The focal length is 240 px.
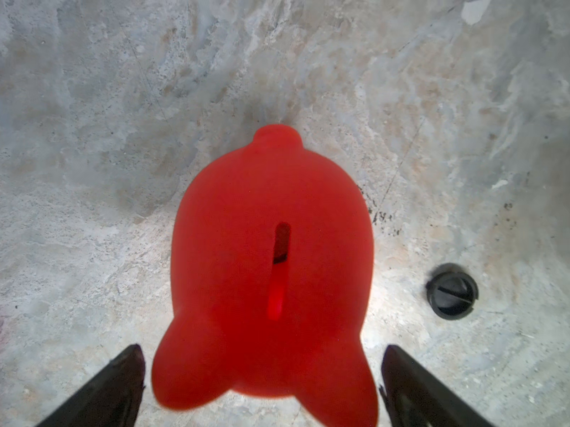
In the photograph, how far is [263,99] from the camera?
0.567ft

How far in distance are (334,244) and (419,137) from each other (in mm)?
135

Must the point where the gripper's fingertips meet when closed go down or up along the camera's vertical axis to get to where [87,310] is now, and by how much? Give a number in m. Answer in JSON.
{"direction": "down", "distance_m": 0.022}

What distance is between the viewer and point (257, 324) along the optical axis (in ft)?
0.285

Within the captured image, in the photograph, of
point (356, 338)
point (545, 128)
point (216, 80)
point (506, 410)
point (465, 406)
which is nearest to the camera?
point (465, 406)

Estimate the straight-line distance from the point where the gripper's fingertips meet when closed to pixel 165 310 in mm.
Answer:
128

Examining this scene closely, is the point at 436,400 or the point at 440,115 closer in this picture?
the point at 436,400

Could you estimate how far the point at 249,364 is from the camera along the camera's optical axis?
0.278 ft

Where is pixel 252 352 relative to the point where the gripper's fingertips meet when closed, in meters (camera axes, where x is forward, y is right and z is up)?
(-0.008, -0.003, 0.005)

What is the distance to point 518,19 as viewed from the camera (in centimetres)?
18.0

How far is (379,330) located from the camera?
0.198 metres

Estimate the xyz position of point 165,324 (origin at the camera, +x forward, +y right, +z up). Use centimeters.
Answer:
(18.5, -9.8, -8.5)

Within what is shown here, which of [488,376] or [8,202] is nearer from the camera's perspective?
[8,202]

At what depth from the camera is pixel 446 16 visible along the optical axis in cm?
17.6

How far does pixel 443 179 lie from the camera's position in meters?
0.189

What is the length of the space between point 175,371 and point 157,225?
0.125 metres

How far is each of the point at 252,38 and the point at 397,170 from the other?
0.136 m

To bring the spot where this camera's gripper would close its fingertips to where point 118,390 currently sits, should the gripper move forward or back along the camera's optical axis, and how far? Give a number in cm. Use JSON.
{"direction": "back", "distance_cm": 2.3}

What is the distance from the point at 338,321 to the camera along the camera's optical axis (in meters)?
0.091

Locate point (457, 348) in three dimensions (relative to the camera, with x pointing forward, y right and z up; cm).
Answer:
(20.4, 13.7, -10.1)

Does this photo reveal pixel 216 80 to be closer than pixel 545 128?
Yes

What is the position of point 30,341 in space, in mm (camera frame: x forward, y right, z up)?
(179, -215, -101)

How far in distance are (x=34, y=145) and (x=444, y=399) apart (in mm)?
273

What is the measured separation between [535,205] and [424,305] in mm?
104

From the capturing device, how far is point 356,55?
0.174 metres

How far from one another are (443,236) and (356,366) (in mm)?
145

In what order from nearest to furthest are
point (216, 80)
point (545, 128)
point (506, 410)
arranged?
point (216, 80)
point (545, 128)
point (506, 410)
